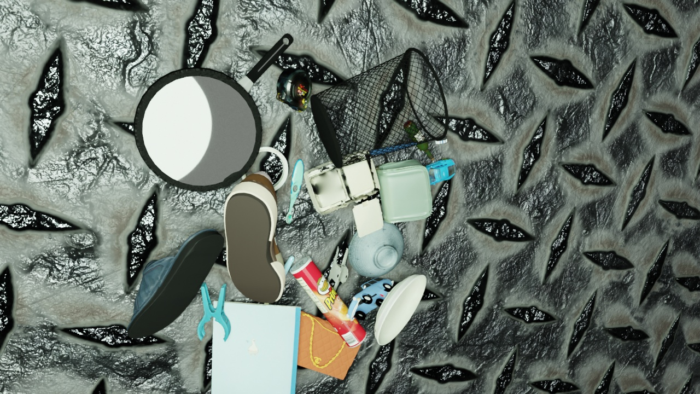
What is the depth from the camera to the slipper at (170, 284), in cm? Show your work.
Opposite edges: (199, 231), (138, 338)
Physical span across the line of sight ≈ 23.1 cm
Span in the image = √((199 − 138)² + (338 − 231)²) = 123 px
Focal length ≈ 500 px
Distance = focal length × physical span / span in the image = 500 × 23.1 / 123 = 93.9 cm
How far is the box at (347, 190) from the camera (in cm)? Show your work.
Opposite edges: (306, 186), (379, 186)
Physical span across the line of sight ≈ 15.3 cm
Span in the image = 379 − 306 = 73 px
Distance = focal length × physical span / span in the image = 500 × 15.3 / 73 = 104.8 cm
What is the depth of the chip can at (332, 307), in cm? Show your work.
Opposite edges: (297, 262), (360, 343)
Physical span across the line of sight ≈ 21.7 cm
Span in the image = √((360 − 297)² + (343 − 262)²) = 103 px
Distance = focal length × physical span / span in the image = 500 × 21.7 / 103 = 105.3 cm
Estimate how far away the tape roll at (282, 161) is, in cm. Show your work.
Opposite edges: (261, 146), (278, 189)
Physical span across the line of sight ≈ 9.0 cm
Span in the image = √((278 − 261)² + (189 − 146)²) = 46 px
Distance = focal length × physical span / span in the image = 500 × 9.0 / 46 = 97.8 cm
